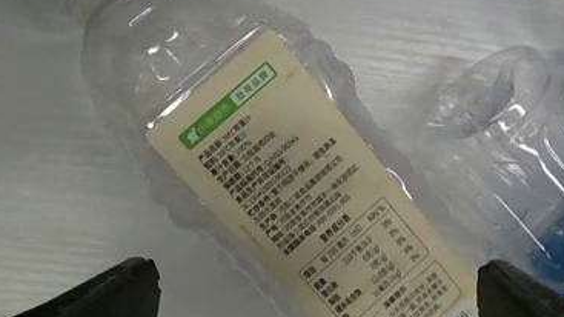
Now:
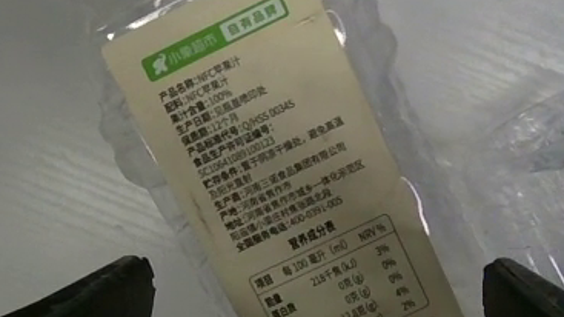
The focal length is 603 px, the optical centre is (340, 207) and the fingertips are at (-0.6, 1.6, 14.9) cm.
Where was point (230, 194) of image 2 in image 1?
[269, 215]
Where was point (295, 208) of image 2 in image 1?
[318, 212]
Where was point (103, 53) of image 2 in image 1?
[147, 138]
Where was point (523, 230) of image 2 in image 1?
[470, 183]
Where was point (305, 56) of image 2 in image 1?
[296, 101]
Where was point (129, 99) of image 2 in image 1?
[176, 167]
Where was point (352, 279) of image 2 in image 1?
[371, 251]
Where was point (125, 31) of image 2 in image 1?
[160, 118]
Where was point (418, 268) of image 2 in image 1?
[415, 229]
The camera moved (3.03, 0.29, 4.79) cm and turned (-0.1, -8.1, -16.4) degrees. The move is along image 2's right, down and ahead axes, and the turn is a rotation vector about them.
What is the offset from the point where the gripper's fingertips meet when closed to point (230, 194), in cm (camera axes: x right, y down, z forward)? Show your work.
In image 1: (269, 215)
Lens distortion: small
With the camera's turn undone = (269, 215) rotated by (0.1, 8.1, 16.4) degrees = (354, 206)
Disparity in x = 354 − 230 = 124 px
Pixels from centre = 354 − 340 = 14 px
Depth = (focal length × move right − pixels from centre × move ahead) / disparity = (603 × 3.03 − 14 × 4.79) / 124 = (1827.09 − 67.06) / 124 = 1760.03 / 124 = 14.2 cm
Right of the camera = (x − centre x) × depth / focal length = (230 − 340) × 14.2 / 603 = -2.6 cm
Down from the camera = (y − centre y) × depth / focal length = (194 − 207) × 14.2 / 603 = -0.3 cm
From the fingertips = (right, down, depth) − fingertips = (-2.6, -0.3, 14.2) − (-0.6, 1.6, 14.9) = (-2.0, -1.9, -0.7) cm
Between the fingers? no
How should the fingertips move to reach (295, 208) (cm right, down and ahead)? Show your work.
In image 1: (318, 212)
Lens distortion: small
With the camera's turn undone = (318, 212) rotated by (0.1, 8.1, 16.4) degrees = (402, 217)
Disparity in x = 402 − 295 = 107 px
Pixels from centre = 402 − 340 = 62 px
Depth = (focal length × move right − pixels from centre × move ahead) / disparity = (603 × 3.03 − 62 × 4.79) / 107 = (1827.09 − 296.98) / 107 = 1530.11 / 107 = 14.3 cm
Right of the camera = (x − centre x) × depth / focal length = (295 − 340) × 14.3 / 603 = -1.1 cm
Down from the camera = (y − centre y) × depth / focal length = (208 − 207) × 14.3 / 603 = 0.0 cm
From the fingertips = (right, down, depth) − fingertips = (-1.1, 0.0, 14.3) − (-0.6, 1.6, 14.9) = (-0.5, -1.6, -0.6) cm
Between the fingers? maybe
